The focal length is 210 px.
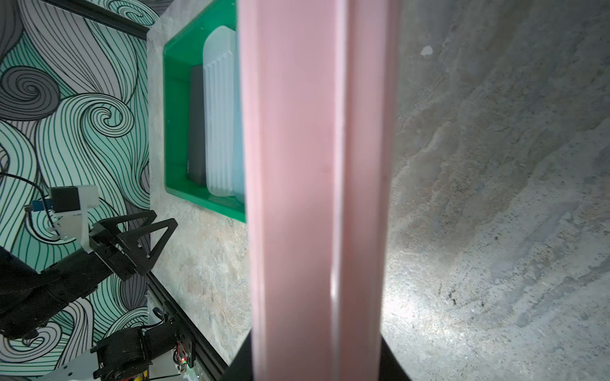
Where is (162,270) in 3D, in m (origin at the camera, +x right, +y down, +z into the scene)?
(-0.423, 0.223, 0.625)

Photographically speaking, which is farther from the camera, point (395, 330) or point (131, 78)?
point (131, 78)

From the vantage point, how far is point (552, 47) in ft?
0.405

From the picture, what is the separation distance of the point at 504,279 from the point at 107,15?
978 millimetres

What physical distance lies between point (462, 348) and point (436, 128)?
0.517 feet

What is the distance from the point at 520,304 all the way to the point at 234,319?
38.5cm

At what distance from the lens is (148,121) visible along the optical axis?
68.6 cm

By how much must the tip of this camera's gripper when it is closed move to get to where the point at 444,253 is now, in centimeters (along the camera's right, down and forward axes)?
(10.6, -0.4, 7.0)

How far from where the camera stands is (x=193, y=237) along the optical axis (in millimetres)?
468

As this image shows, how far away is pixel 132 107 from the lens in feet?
2.252

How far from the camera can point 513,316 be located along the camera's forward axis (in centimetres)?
14.2

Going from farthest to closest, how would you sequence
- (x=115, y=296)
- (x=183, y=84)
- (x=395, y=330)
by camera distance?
(x=115, y=296) > (x=183, y=84) > (x=395, y=330)

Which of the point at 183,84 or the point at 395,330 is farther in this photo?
the point at 183,84

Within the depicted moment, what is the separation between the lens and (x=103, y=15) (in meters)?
0.596

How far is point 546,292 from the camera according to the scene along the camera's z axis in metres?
0.132

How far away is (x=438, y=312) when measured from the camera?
171 mm

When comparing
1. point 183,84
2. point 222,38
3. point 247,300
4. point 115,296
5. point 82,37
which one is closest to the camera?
point 222,38

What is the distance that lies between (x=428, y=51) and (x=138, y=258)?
0.443 m

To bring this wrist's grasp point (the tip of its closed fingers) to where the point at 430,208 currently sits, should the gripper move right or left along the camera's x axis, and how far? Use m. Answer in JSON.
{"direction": "right", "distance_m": 0.097}

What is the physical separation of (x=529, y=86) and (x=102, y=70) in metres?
0.927

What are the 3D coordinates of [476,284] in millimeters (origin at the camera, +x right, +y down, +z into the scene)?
(122, 65, 154)

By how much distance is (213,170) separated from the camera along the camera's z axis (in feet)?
1.099

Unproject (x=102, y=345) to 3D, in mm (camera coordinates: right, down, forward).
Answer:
(-436, 311, 455)

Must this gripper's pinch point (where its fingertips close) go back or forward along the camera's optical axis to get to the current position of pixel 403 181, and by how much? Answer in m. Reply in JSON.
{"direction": "forward", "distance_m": 0.086}

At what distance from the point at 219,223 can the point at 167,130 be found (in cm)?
19.2

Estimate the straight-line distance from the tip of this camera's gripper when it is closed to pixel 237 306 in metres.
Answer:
0.331

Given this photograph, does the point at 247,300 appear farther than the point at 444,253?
Yes
